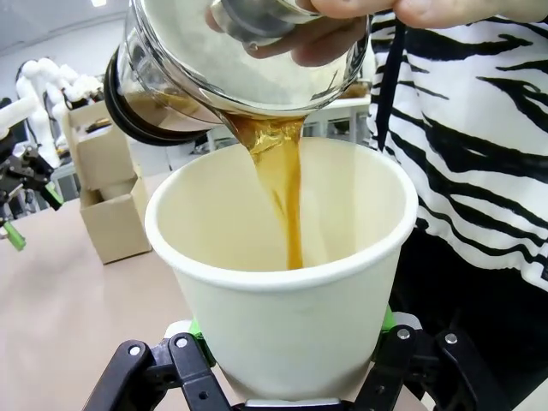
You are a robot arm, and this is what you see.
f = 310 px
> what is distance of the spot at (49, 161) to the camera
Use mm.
1627 mm
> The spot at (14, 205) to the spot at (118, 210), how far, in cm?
194 cm
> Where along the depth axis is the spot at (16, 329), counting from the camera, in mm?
286 mm
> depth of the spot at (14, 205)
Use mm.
1573 mm
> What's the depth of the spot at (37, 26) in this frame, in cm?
344 cm
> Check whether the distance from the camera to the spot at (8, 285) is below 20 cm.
No
